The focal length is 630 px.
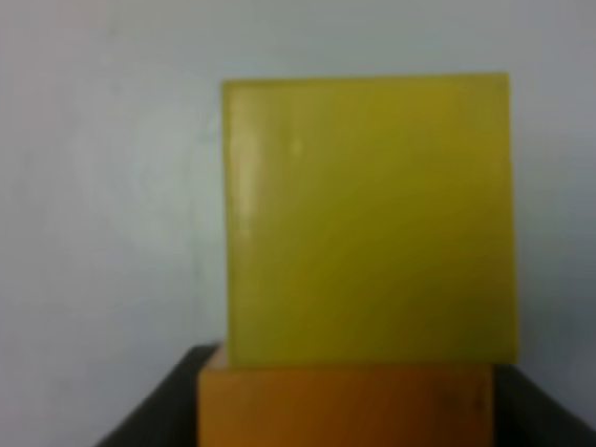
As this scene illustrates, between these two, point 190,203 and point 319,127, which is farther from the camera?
point 190,203

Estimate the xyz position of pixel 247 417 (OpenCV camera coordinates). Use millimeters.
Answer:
(-7, 28, 91)

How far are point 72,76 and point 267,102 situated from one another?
0.049 m

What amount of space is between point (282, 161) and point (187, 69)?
40 millimetres

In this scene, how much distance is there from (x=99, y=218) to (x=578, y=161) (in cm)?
9.3

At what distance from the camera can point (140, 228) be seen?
12.1 centimetres

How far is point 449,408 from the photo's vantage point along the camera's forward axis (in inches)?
3.55

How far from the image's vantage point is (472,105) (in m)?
0.092

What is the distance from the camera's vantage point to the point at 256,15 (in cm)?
12.3

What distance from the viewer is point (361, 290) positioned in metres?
0.093

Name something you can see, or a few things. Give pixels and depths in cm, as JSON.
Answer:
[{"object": "yellow block", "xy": [370, 218], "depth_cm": 9.3}, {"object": "orange block", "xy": [344, 418], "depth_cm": 9.0}]

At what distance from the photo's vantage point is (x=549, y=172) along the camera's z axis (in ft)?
0.401

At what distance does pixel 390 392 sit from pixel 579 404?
0.052 meters

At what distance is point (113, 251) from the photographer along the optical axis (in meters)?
0.121

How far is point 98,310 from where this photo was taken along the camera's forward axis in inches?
4.71

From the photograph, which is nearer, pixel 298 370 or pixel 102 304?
pixel 298 370

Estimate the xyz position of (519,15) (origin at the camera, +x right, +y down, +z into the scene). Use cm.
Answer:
(4.3, -4.1, 12.4)
